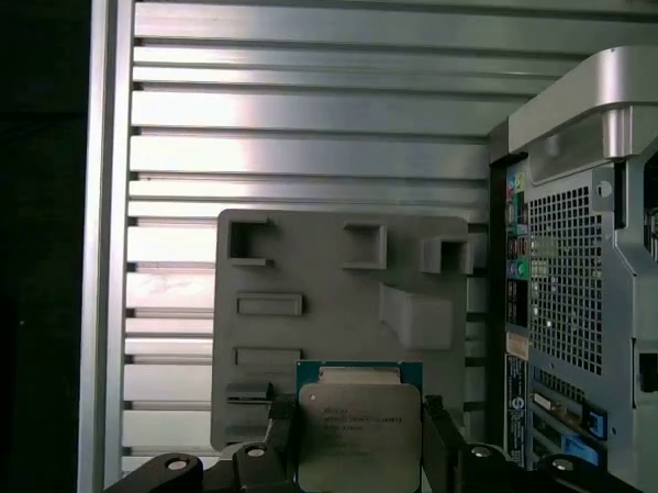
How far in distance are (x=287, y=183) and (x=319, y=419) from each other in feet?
0.87

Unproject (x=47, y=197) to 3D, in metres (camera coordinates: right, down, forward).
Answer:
(-0.777, -0.137, 1.200)

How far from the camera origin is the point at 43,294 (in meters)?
1.20

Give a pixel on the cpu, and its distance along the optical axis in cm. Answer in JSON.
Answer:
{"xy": [358, 432], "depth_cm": 15.0}

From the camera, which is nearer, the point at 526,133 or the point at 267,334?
the point at 526,133

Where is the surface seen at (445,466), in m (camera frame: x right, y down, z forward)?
(0.031, 0.058, 0.115)

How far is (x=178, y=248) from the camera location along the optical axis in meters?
0.38

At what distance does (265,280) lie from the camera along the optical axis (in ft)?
1.23

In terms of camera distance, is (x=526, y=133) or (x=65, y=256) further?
(x=65, y=256)

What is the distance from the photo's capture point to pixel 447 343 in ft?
0.78

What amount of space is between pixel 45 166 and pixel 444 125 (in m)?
1.20

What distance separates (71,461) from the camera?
3.921ft

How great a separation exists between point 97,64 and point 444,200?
1.084ft

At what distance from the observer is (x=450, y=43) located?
39.2 centimetres

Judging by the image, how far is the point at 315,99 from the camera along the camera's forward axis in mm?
388

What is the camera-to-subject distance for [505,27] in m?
0.39

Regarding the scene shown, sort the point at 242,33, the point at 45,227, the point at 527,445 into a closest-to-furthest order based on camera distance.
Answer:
the point at 527,445
the point at 242,33
the point at 45,227

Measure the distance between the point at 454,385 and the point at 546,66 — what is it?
0.30 metres
